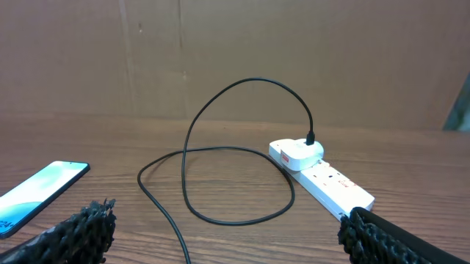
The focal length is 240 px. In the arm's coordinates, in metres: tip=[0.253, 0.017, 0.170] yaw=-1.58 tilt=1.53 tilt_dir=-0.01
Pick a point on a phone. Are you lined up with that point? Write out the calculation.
Phone: pixel (23, 202)
Going straight down, the gripper lands: below the picture
Gap right in the picture ≈ -0.302 m
Gap up in the picture ≈ 0.189 m
Picture right, in the arm's axes = (cos(yaw), sin(yaw)) = (cos(-1.58), sin(-1.58)) = (-0.009, -1.000)
Picture up, in the arm's axes = (-sin(yaw), cos(yaw)) = (1.000, -0.009)
Move = gap right × picture right + gap up × picture up = -0.302 × (-0.009, -1.000) + 0.189 × (1.000, -0.009) = (0.192, 0.300) m
Goal = tip + move = (0.253, 0.017) + (0.192, 0.300) = (0.445, 0.317) m
Length of the move = √(0.192² + 0.300²) = 0.356 m
Lined up (within 0.02 m)? 0.356 ≥ 0.02, so no
